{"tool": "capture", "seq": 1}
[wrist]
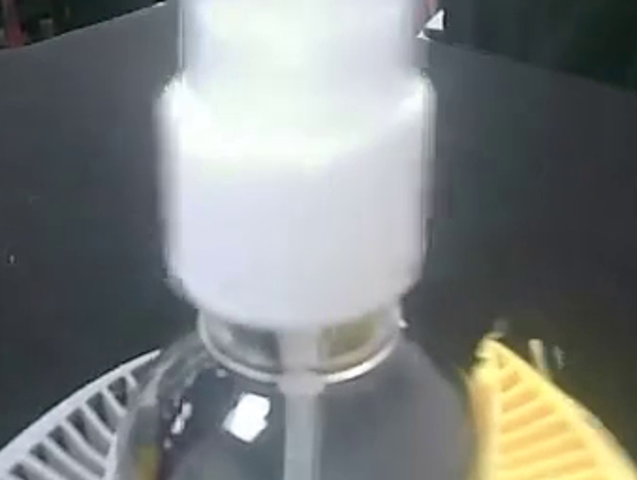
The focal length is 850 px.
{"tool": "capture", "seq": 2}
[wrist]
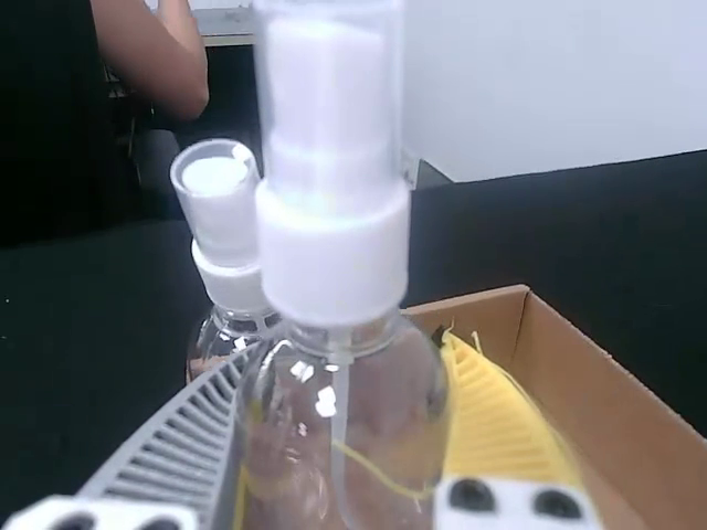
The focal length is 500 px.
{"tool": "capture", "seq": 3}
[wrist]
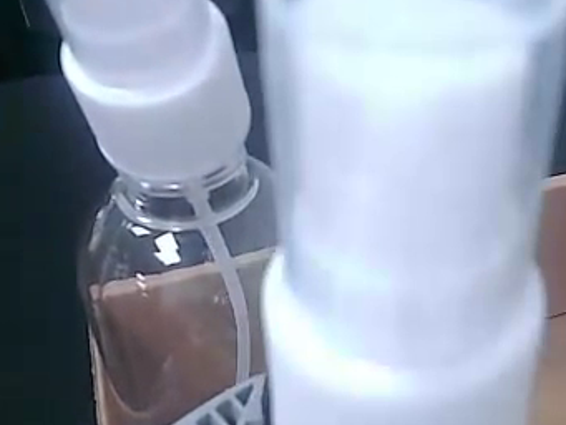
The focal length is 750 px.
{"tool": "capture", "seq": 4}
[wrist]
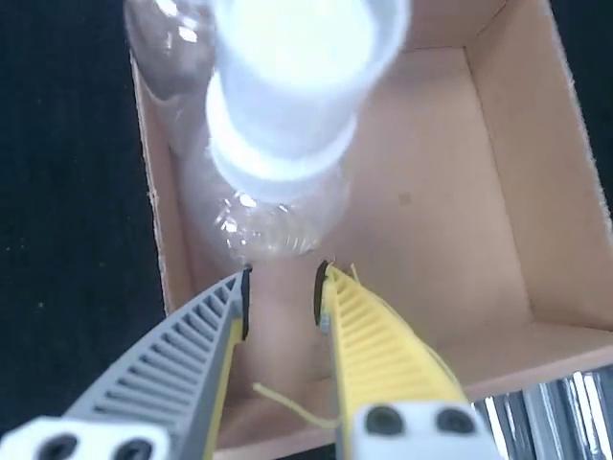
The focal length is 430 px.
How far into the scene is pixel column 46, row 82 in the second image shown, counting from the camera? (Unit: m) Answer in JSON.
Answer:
{"value_m": 0.533}
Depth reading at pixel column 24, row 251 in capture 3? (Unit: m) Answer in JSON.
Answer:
{"value_m": 0.298}
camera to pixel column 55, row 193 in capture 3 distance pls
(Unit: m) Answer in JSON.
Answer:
{"value_m": 0.328}
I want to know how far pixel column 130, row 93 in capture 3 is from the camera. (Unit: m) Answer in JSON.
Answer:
{"value_m": 0.099}
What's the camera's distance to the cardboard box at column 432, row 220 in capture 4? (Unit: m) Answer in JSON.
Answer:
{"value_m": 0.207}
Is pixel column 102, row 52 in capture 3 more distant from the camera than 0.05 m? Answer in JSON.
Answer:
{"value": true}
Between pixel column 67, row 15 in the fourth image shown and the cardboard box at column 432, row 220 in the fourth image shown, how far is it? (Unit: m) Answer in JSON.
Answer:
{"value_m": 0.196}
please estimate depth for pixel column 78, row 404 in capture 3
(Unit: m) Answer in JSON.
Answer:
{"value_m": 0.234}
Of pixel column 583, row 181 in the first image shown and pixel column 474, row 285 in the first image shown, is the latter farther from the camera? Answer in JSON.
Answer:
{"value": false}
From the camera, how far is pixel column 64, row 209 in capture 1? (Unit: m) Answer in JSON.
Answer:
{"value_m": 0.316}
